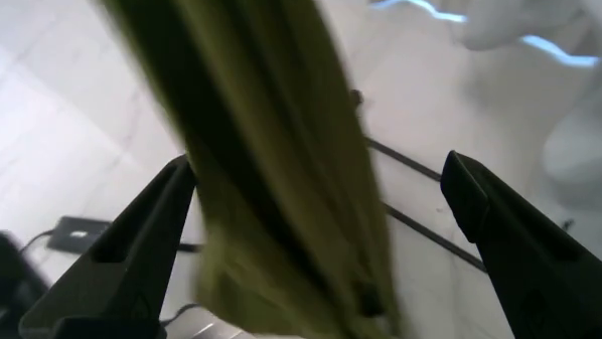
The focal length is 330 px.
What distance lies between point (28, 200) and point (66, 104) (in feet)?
1.355

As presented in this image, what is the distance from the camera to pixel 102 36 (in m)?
1.419

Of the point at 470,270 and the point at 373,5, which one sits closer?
the point at 470,270

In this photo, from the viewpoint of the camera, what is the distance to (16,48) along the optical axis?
1.462 m

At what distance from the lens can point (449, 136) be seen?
88.2 cm

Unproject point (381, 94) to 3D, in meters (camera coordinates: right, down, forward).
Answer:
(0.244, -0.232, 0.995)

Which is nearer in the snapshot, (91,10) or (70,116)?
(70,116)

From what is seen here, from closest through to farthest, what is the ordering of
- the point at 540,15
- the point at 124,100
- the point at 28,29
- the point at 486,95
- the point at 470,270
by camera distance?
the point at 540,15 → the point at 470,270 → the point at 486,95 → the point at 124,100 → the point at 28,29

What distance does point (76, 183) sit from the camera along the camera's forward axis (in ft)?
3.271

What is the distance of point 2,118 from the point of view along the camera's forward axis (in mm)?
1212

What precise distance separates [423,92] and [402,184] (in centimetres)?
31.9

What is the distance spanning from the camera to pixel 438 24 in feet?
3.594

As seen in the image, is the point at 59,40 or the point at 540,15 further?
the point at 59,40

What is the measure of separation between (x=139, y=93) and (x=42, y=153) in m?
0.384

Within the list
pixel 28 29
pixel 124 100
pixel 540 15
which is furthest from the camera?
pixel 28 29

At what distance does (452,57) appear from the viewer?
40.03 inches

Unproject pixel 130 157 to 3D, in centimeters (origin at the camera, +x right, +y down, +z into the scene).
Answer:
(-55.1, -3.9, 103.0)

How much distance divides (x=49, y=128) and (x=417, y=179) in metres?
1.264

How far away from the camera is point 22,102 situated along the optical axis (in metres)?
1.248

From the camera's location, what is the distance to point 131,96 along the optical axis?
119.7cm

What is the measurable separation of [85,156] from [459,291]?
3.797 feet

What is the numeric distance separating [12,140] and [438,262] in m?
1.454

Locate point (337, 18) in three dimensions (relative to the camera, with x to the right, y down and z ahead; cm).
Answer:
(13.7, -56.5, 120.8)
